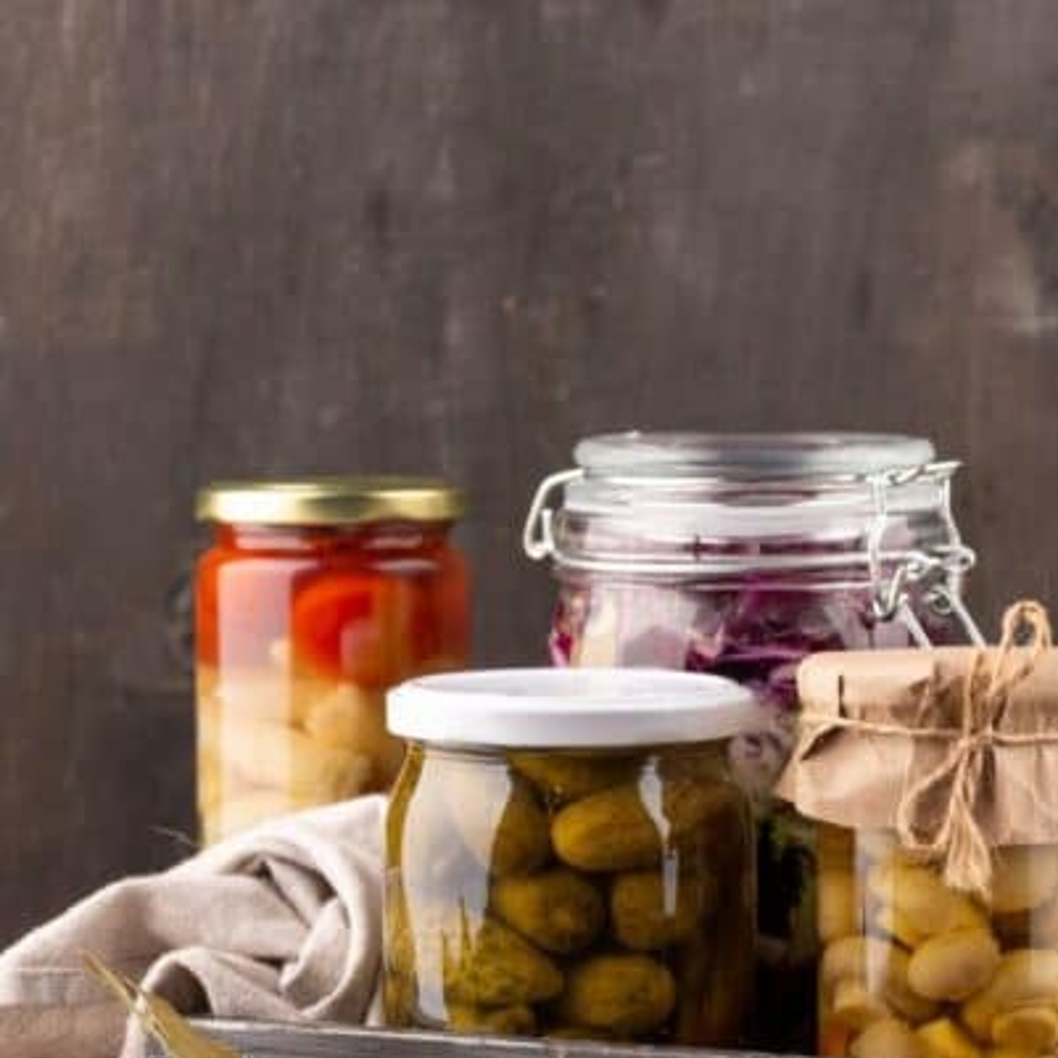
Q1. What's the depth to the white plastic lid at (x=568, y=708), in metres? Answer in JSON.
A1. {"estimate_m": 1.362}

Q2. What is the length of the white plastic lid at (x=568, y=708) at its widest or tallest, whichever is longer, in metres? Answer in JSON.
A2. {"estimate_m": 0.093}

